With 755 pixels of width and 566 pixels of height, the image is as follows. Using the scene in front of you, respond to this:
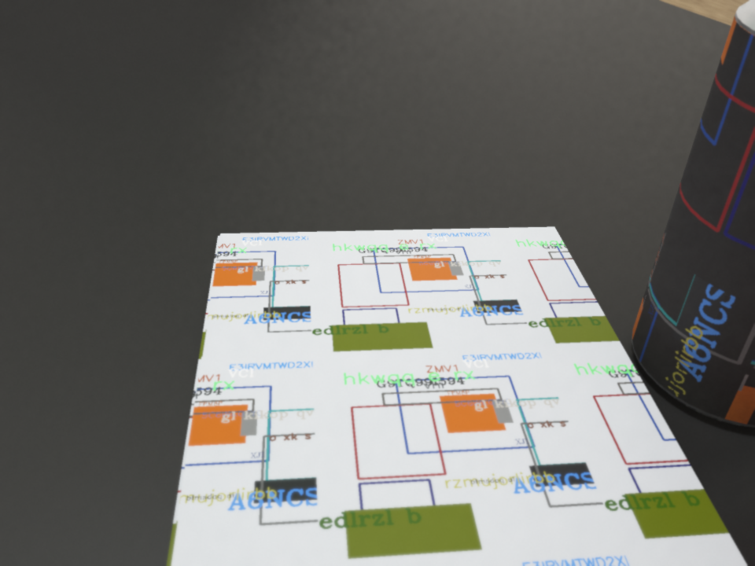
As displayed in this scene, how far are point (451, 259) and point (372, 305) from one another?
0.138ft

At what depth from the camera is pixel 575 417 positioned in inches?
8.00

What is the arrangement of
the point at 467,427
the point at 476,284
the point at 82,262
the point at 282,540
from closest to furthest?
the point at 282,540, the point at 467,427, the point at 476,284, the point at 82,262

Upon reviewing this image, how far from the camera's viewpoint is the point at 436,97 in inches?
17.73

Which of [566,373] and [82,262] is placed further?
[82,262]

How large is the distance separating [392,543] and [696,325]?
0.117 m

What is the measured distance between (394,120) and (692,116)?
18.8 cm

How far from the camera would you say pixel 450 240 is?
0.277 m

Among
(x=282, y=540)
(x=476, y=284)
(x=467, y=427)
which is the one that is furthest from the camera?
(x=476, y=284)

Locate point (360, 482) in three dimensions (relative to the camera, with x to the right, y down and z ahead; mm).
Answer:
(-4, 51, 182)

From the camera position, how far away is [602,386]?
214 millimetres

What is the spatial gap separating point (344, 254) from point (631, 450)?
12.4 cm

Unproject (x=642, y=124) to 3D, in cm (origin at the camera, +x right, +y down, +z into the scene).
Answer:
(16.1, -9.6, 42.8)

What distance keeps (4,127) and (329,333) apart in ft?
0.887

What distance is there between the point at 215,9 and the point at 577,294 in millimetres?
461

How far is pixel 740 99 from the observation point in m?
0.186

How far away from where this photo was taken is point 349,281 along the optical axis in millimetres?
253

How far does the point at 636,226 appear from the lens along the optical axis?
33.0 centimetres

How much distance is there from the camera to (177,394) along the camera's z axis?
0.232 meters

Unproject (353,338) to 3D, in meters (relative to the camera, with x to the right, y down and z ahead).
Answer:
(-0.008, 0.018, 0.228)

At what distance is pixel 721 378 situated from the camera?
0.716ft

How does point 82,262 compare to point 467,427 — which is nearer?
point 467,427
